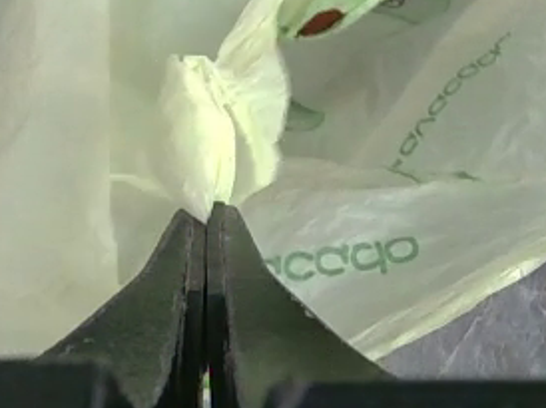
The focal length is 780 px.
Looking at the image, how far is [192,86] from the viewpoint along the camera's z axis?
0.512 feet

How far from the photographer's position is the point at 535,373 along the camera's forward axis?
423mm

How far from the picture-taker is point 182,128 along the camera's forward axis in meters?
0.152

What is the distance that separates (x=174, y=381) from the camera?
0.074 metres

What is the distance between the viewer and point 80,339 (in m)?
0.087
